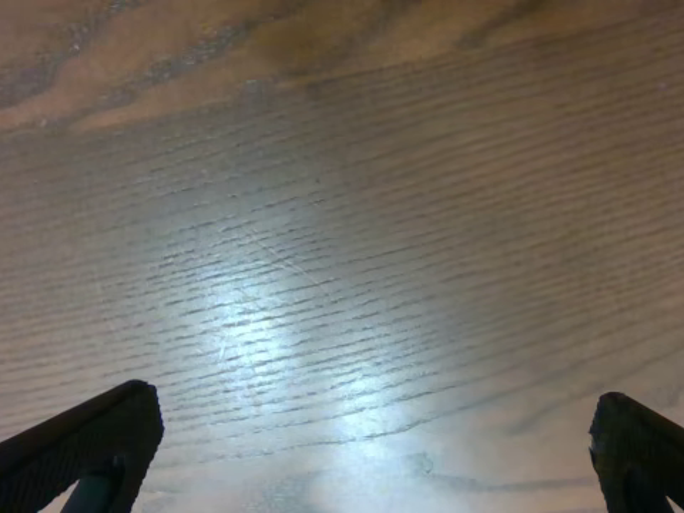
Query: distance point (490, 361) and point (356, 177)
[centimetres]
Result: 10.5 cm.
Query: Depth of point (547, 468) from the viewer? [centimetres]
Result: 23.2 cm.
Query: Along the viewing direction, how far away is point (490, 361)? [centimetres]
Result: 20.8 cm.
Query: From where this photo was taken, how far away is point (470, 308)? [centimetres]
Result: 19.8 cm.
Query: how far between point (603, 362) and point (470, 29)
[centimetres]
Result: 15.8 cm.
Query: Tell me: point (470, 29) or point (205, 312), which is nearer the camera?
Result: Point (470, 29).
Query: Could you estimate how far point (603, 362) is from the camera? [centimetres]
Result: 20.7 cm.
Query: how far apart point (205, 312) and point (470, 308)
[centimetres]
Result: 11.4 cm.
